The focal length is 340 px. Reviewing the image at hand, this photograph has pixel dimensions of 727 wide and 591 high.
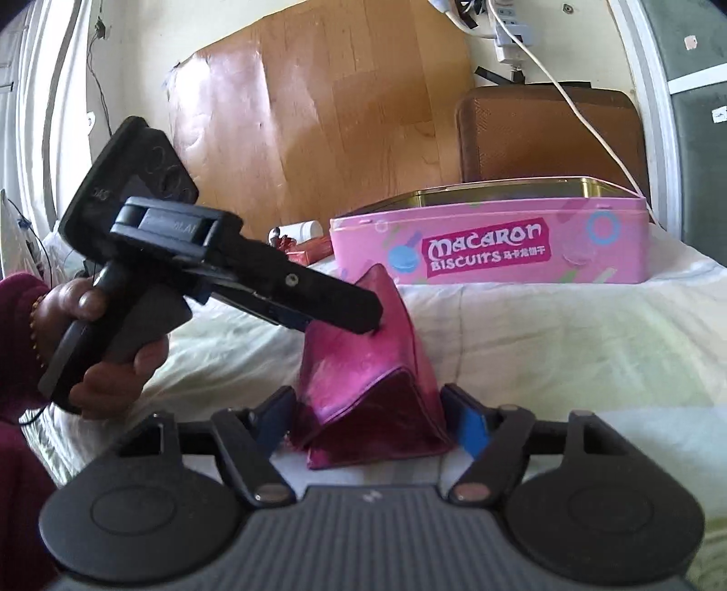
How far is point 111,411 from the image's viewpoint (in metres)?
0.14

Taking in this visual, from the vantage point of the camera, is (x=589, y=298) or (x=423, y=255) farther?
(x=423, y=255)

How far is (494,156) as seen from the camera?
20.73 inches

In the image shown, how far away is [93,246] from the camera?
13.5 cm

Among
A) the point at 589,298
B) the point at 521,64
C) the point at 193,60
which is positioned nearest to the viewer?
the point at 589,298

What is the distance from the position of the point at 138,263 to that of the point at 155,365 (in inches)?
2.26

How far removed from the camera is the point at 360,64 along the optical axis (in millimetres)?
517

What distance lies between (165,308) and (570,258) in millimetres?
285

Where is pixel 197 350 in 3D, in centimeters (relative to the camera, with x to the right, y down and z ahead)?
(-14.7, 3.1, 25.5)

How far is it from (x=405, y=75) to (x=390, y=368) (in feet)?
2.00

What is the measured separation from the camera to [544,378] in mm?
148

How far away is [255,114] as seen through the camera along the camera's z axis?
61.7 cm

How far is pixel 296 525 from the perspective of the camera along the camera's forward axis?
4.7cm

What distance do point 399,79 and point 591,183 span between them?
38.2 cm

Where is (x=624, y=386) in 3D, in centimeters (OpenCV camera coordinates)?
(12.0, 3.5, 12.5)

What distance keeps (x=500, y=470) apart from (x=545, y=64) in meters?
0.68

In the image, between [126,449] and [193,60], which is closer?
[126,449]

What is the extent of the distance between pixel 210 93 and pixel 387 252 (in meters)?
0.70

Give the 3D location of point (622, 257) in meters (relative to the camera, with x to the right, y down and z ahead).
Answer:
(0.203, -0.045, 0.217)

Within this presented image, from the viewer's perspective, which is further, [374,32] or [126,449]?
[374,32]

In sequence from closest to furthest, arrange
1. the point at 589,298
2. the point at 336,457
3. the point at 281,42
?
the point at 336,457, the point at 589,298, the point at 281,42

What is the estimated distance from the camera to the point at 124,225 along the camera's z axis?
11.1 cm

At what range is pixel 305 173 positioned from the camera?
651 millimetres
